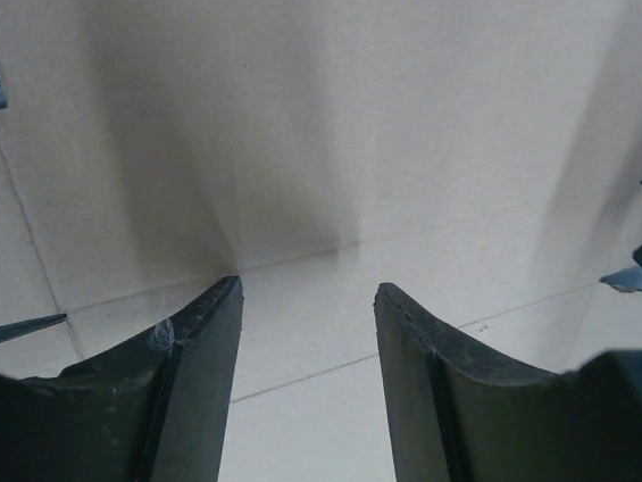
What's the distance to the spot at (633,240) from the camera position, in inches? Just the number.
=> 9.7
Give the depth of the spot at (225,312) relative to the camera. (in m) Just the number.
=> 0.122
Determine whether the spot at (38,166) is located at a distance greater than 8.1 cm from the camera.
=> Yes
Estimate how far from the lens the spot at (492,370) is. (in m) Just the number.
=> 0.074
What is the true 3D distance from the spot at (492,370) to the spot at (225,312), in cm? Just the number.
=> 7.2
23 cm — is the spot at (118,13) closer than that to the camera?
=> Yes
